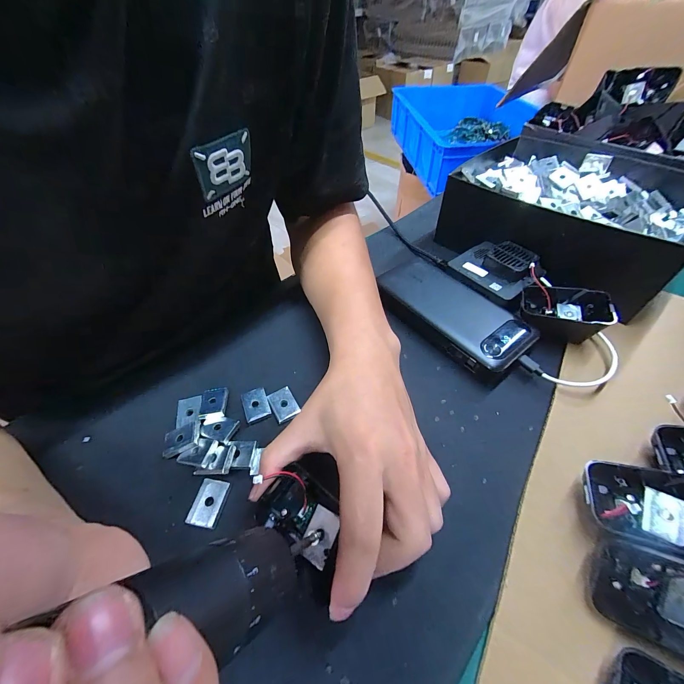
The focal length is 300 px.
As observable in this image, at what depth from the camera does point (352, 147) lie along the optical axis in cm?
27.5

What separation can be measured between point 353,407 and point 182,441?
0.140 meters

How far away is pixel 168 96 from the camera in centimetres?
15.7

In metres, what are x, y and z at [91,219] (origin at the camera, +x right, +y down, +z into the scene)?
(-0.134, -0.065, 0.160)

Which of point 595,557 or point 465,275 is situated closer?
point 595,557

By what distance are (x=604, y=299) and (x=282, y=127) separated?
30.7 cm

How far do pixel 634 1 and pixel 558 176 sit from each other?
1.137ft

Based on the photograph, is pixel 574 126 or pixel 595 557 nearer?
pixel 595 557

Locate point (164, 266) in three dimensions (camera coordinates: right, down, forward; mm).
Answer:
(-131, -55, 220)

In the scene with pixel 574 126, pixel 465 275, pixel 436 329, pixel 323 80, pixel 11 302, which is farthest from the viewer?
pixel 574 126

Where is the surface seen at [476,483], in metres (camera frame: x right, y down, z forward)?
(0.096, 0.101, 0.214)

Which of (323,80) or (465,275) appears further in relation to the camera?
(465,275)

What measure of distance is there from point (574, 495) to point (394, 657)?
0.501ft

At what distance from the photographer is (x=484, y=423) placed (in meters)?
0.243

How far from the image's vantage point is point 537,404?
251mm

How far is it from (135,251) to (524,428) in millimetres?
310

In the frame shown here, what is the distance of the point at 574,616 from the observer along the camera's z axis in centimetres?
16.6

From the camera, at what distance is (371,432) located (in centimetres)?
17.1

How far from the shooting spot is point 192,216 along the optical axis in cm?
19.7

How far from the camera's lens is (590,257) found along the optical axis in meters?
0.284

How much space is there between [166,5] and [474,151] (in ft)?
2.560

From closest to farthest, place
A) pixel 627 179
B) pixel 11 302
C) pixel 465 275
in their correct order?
pixel 11 302, pixel 465 275, pixel 627 179

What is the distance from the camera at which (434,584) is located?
0.179 m
